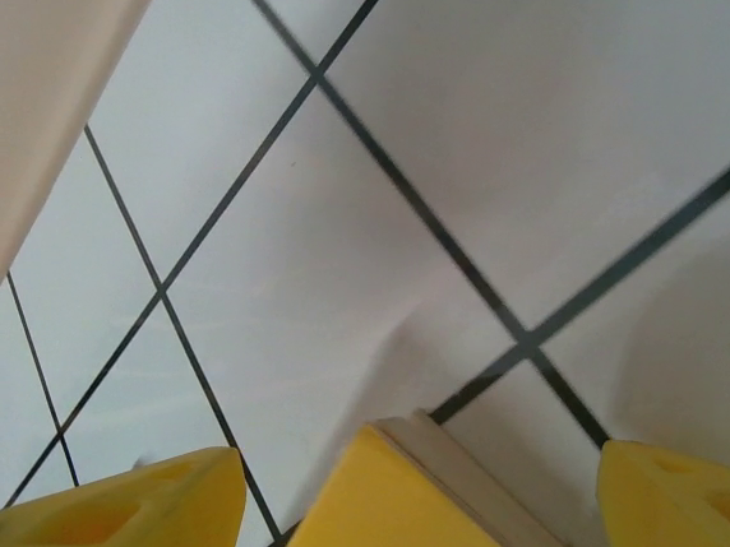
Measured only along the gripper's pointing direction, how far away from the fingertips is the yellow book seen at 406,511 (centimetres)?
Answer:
0.6
